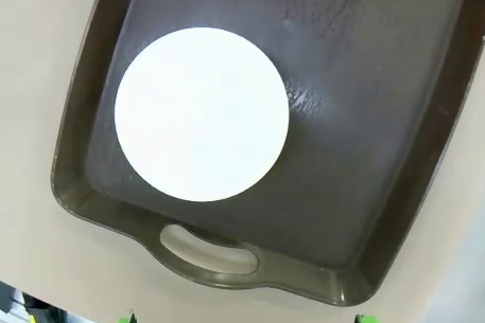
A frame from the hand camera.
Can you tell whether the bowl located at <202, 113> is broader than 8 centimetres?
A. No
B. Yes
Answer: B
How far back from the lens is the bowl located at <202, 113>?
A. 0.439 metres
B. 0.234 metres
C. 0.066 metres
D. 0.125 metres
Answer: B
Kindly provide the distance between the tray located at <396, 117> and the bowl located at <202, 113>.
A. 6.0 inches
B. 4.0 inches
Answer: A
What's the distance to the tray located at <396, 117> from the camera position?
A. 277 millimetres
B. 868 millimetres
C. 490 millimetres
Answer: A
